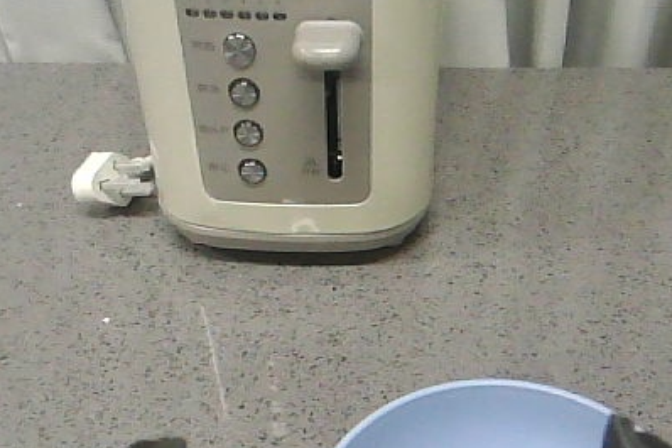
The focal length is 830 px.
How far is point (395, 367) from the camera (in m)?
0.394
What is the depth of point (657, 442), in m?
0.103
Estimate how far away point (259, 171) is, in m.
0.405
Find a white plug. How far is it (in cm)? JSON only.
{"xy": [108, 180], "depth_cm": 46.9}
